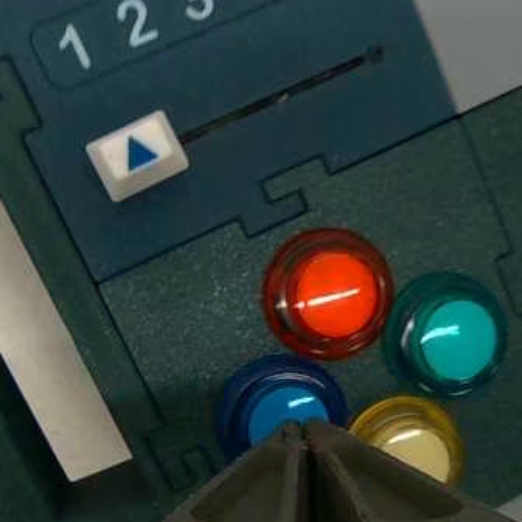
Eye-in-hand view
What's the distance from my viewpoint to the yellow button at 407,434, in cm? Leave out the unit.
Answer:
16.8
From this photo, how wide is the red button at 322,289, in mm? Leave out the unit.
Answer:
31
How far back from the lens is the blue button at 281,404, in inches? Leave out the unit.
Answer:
6.3
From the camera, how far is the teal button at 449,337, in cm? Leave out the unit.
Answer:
16.6
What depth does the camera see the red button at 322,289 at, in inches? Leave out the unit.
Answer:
6.3
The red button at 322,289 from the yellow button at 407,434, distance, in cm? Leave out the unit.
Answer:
4.3
